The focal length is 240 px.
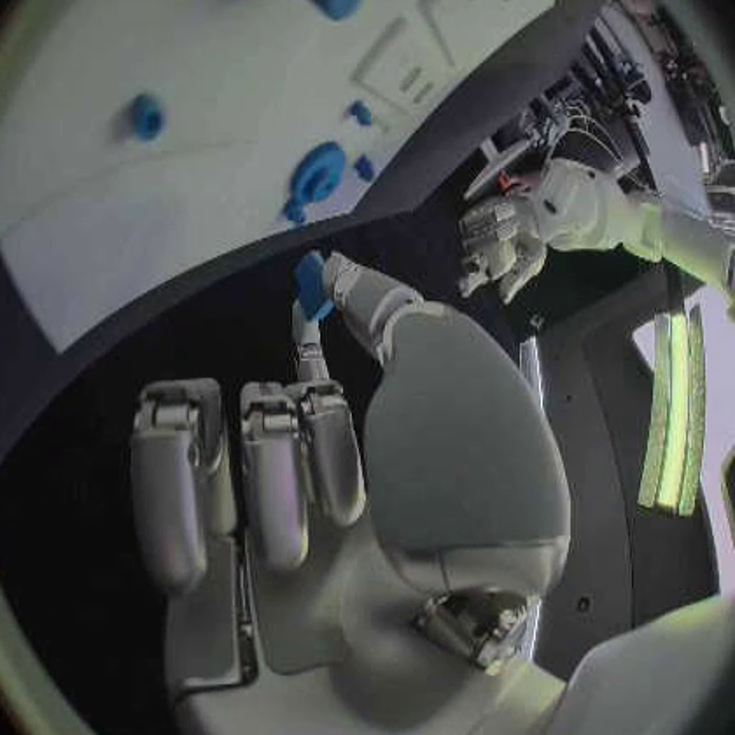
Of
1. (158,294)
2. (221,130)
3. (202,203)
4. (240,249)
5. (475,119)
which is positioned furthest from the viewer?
(475,119)

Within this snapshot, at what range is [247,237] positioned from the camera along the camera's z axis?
205mm

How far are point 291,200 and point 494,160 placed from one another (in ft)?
5.170

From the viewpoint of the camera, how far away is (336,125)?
0.514 ft

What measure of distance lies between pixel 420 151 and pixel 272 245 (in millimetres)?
268

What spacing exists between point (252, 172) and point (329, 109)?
0.229ft

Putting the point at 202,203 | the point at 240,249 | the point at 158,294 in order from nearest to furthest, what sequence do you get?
the point at 202,203
the point at 158,294
the point at 240,249

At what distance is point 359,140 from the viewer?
7.84 inches

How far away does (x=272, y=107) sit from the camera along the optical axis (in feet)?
0.326

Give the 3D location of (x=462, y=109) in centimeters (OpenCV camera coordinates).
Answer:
(14.6, -31.2, 25.5)

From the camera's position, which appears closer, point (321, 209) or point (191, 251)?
point (191, 251)

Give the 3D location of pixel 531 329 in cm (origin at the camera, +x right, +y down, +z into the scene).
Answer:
(195.5, -35.1, 239.9)

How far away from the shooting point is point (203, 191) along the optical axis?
115mm

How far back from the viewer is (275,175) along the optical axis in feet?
0.525

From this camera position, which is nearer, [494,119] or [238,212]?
[238,212]

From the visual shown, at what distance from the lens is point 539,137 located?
36.14 inches

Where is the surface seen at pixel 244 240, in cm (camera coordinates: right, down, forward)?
(-12.5, -10.3, 20.5)

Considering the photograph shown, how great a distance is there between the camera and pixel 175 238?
125mm

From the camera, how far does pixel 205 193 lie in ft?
0.385

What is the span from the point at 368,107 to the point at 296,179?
0.084m

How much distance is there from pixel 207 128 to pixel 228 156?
0.095ft

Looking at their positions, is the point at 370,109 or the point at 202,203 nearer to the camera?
the point at 202,203

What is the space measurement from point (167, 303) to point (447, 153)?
1.754 feet
